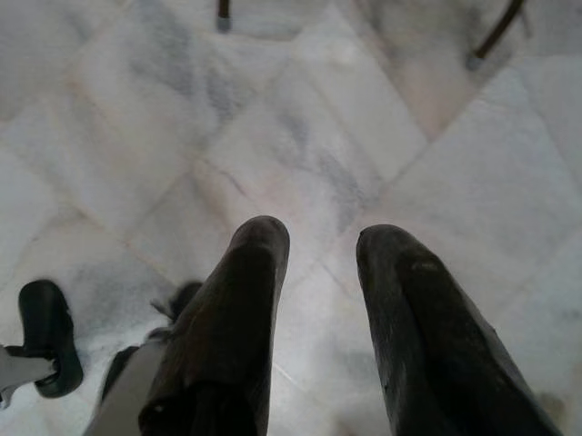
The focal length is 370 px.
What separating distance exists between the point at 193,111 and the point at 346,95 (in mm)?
277

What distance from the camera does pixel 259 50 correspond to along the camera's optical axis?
65.2 centimetres

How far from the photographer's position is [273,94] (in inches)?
25.77

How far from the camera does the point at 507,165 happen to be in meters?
0.710

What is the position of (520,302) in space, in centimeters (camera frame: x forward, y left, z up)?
(70.9, -44.7, -16.9)

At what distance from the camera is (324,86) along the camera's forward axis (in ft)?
2.184

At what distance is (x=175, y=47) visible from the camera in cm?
63.7

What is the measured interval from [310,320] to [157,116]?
0.448 metres

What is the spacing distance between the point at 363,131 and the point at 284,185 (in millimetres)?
179

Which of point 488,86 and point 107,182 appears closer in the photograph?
point 107,182

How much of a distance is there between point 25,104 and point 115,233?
0.264 meters

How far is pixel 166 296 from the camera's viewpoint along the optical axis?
630mm

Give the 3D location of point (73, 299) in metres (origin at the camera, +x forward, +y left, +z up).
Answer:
(0.614, 0.368, -0.142)

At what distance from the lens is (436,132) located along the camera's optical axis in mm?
692

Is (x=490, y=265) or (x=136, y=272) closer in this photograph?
(x=136, y=272)

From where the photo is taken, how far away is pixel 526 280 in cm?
71.1

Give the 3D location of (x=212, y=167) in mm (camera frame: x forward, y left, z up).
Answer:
(641, 138, 84)

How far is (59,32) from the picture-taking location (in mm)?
617

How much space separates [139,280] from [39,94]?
0.355 m

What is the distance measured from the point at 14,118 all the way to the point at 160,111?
23.8cm
